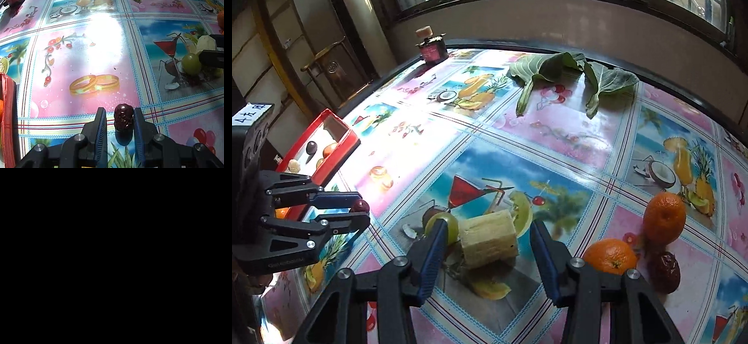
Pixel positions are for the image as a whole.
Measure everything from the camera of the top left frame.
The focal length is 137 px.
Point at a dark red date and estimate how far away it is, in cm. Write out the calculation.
Location: (123, 119)
Opposite edges: (123, 103), (123, 130)
Size in pixels = 130 - 103 = 27 px
Real size ~ 2.4 cm
Depth = focal length * real size / size in pixels = 137 * 2.4 / 27 = 12.2 cm
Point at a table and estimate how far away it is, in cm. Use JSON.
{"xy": [99, 42], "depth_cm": 17.1}
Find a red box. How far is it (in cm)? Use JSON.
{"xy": [9, 104], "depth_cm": 11.2}
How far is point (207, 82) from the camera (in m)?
0.145
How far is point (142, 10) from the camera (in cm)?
20.6
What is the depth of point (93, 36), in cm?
17.6
